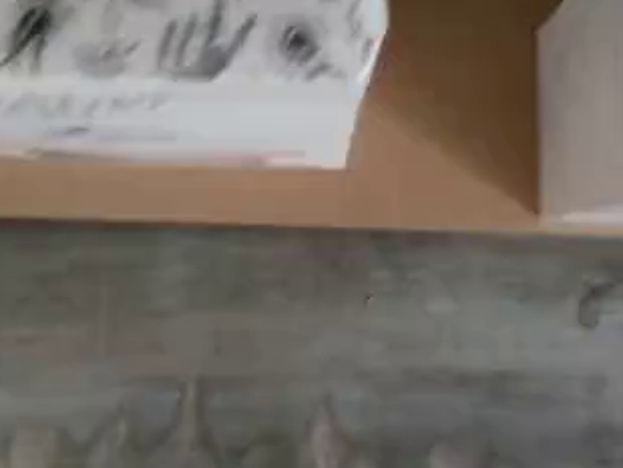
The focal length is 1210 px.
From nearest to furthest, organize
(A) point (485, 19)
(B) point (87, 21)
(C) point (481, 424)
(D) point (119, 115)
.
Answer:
(B) point (87, 21) < (D) point (119, 115) < (A) point (485, 19) < (C) point (481, 424)

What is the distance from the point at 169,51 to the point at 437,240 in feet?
0.868

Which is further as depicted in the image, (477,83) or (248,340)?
(248,340)

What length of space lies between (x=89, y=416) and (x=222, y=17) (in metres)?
0.280

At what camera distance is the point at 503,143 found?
40.1 centimetres

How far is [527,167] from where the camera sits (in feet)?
1.316

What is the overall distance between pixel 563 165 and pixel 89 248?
200 mm

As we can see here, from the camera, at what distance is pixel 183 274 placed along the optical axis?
47.2 centimetres

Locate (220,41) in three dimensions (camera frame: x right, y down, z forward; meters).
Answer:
(-0.017, -0.035, 0.221)

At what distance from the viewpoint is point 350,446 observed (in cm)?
46.8

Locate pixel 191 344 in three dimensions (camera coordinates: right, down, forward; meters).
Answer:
(-0.046, 0.042, 0.470)

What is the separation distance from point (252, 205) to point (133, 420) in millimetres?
113

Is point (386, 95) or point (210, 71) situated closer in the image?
point (210, 71)

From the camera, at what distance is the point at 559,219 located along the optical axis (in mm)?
391

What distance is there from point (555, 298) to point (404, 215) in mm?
99

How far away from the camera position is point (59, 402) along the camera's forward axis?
0.469 m

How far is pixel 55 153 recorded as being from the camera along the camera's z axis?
0.356 m

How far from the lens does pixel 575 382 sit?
46.9 centimetres

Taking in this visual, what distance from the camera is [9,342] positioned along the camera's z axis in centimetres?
47.1

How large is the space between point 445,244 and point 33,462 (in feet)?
0.578

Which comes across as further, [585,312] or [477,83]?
[585,312]

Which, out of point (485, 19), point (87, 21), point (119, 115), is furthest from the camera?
point (485, 19)

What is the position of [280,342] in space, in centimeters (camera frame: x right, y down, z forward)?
(-1.2, 4.2, 47.0)
